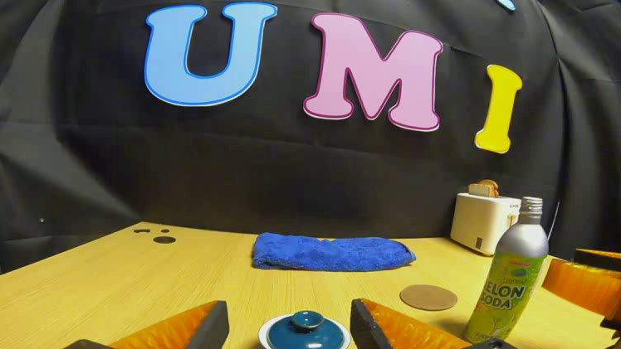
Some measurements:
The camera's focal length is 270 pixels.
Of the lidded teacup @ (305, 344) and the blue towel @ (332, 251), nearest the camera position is the lidded teacup.
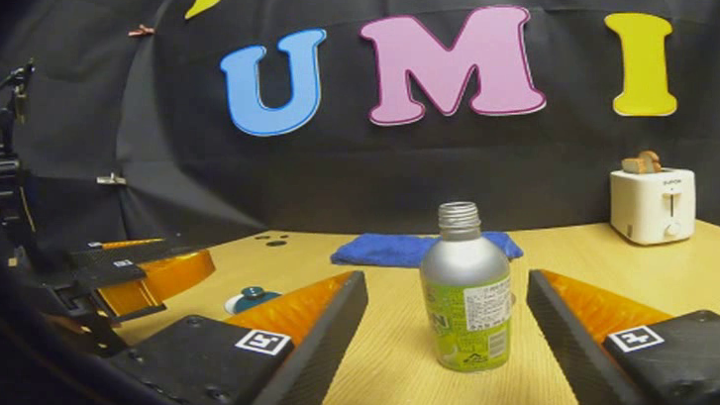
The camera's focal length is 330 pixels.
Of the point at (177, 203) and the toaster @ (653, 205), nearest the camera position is the toaster @ (653, 205).
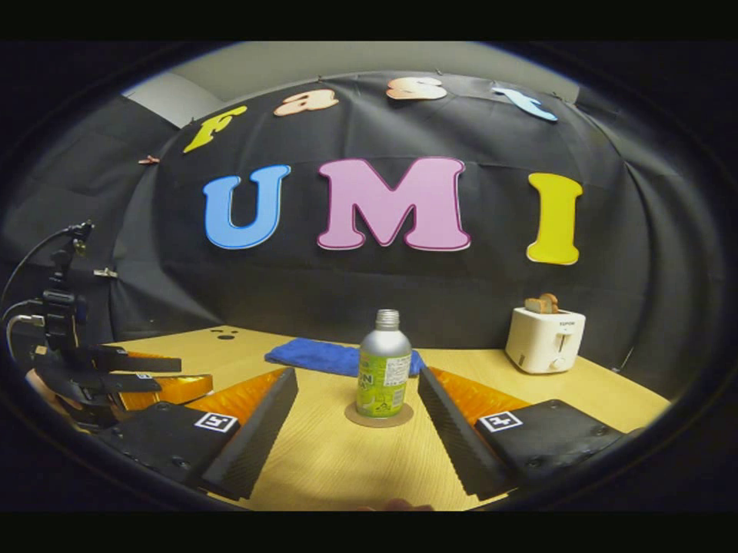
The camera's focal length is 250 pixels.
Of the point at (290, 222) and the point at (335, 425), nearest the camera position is the point at (335, 425).
